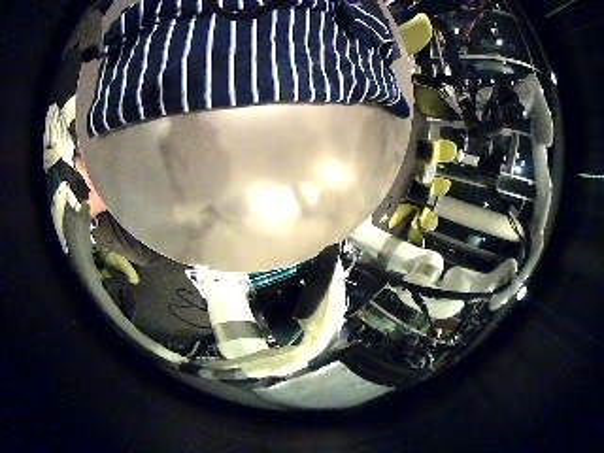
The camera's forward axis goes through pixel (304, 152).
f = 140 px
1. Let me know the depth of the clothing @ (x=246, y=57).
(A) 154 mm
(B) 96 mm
(A) 154 mm
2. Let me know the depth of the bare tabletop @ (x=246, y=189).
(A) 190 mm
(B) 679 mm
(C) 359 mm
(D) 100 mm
(A) 190 mm
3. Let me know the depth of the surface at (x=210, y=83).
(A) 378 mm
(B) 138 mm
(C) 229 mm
(B) 138 mm
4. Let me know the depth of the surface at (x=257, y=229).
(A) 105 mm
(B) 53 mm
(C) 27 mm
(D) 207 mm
(D) 207 mm
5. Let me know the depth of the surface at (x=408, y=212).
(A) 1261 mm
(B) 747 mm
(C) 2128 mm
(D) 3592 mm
(C) 2128 mm
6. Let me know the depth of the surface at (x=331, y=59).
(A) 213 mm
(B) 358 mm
(A) 213 mm
